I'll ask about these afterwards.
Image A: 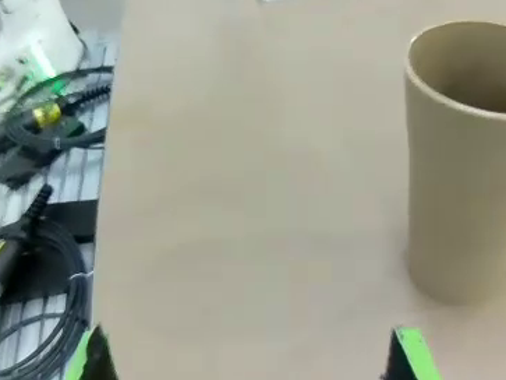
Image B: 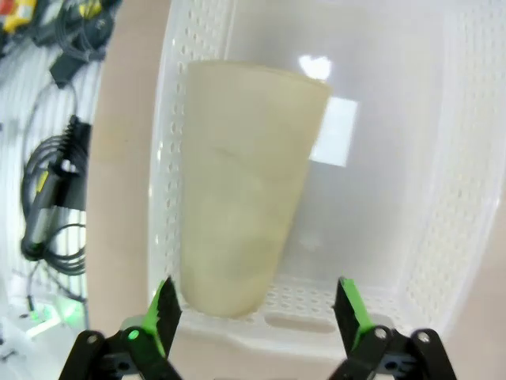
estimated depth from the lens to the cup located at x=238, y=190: 14.4 centimetres.
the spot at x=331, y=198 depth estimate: 23.1 centimetres.
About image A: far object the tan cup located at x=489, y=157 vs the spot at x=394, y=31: The spot at x=394, y=31.
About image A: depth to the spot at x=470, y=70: 25.6 centimetres.
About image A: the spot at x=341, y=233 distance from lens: 36.1 centimetres.
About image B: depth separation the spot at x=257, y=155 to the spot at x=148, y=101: 10.3 centimetres.
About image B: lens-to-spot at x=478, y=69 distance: 20.1 centimetres.
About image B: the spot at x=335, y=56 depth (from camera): 21.8 centimetres.
